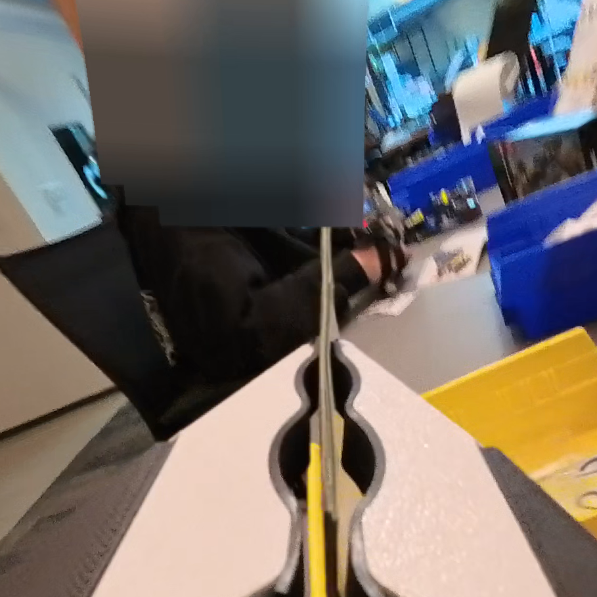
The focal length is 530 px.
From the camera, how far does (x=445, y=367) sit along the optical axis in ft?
1.997

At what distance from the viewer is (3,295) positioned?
13.542 ft

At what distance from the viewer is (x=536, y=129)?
93.6cm

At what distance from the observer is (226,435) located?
0.311ft

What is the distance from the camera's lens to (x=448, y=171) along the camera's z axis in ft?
4.342

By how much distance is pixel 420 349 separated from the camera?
687mm

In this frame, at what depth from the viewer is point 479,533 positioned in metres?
0.071

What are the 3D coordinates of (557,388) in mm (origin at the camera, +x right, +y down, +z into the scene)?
(246, 89, 477)

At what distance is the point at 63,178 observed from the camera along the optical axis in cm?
444.8

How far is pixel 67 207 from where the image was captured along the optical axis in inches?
171.31
